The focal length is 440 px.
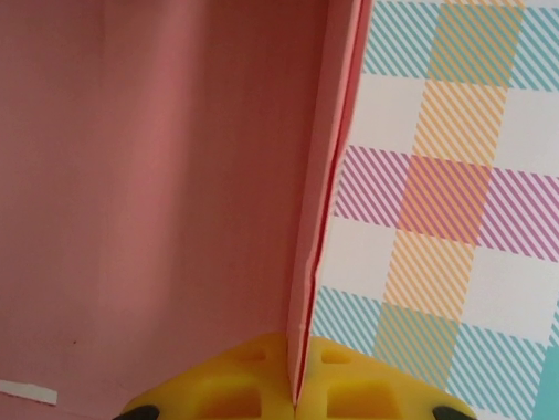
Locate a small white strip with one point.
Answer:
(24, 392)

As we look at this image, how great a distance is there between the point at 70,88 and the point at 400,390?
0.089m

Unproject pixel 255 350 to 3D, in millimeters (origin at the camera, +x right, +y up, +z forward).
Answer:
(-4, -26, 82)

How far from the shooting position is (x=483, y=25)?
466 millimetres

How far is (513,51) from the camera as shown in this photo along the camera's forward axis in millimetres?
457

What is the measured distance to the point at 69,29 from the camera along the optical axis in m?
0.090

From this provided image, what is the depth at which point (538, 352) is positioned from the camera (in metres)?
0.456

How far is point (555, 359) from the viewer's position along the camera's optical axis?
45.1 cm

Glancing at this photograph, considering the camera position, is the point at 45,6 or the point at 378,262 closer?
the point at 45,6

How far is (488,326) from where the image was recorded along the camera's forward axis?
473mm

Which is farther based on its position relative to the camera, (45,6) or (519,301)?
(519,301)

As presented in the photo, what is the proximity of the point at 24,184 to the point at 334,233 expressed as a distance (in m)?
0.448

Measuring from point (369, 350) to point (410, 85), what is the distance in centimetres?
31.6

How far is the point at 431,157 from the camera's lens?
0.489 meters

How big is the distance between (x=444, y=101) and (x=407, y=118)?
0.045m

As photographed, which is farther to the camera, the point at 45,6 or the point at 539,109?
the point at 539,109

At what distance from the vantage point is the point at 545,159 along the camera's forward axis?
44.9cm

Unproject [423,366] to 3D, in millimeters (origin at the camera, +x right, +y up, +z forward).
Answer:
(165, -179, 498)
